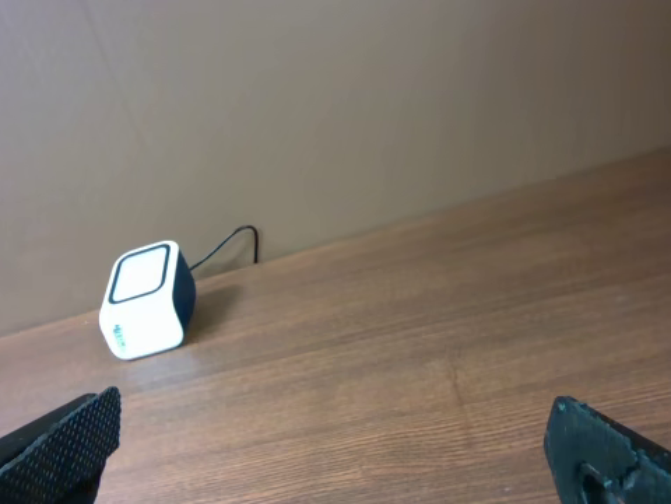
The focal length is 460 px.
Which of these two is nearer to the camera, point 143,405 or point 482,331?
point 482,331

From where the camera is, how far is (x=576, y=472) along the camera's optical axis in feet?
0.277

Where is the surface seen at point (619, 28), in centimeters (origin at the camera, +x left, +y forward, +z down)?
(-33.7, 53.6, -26.4)

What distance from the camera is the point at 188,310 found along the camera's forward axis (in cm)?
53.8

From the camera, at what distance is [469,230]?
21.90 inches

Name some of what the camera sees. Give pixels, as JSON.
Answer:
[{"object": "thin cable", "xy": [256, 247]}]

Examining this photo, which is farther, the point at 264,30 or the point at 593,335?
the point at 264,30

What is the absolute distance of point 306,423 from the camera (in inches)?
13.96

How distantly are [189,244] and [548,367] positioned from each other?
1.614 ft

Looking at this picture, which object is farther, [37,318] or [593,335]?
[37,318]

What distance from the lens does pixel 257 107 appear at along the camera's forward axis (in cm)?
56.7

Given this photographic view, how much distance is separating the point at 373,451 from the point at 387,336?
12.5 cm

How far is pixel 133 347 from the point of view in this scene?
0.508m

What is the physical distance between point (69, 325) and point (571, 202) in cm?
70.2

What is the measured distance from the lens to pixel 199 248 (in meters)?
0.650

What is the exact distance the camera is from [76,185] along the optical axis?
0.605 m

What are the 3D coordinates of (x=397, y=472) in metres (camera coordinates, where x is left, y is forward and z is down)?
(-0.040, 0.293, 0.142)

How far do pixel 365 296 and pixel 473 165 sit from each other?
0.815 feet
